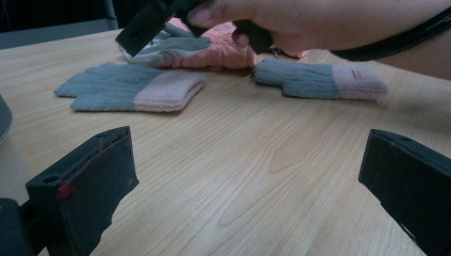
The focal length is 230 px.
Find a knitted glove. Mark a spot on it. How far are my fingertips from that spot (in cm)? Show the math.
Where the fingertips would meet: pixel (245, 143), depth ≈ 11.4 cm
Knitted glove: pixel (115, 88), depth ≈ 26.0 cm
Ahead = object depth − fingertip depth = 26.0 − 11.4 = 14.6 cm
Right of the fingertips ≈ -13.4 cm
Down from the fingertips ≈ -5.3 cm
Total distance = √(ahead² + right² + down²) = √(14.6² + (-13.4)² + (-5.3)²) = 20.5 cm
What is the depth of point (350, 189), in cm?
16.5
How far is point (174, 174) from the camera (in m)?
0.171
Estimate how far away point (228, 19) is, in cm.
21.5
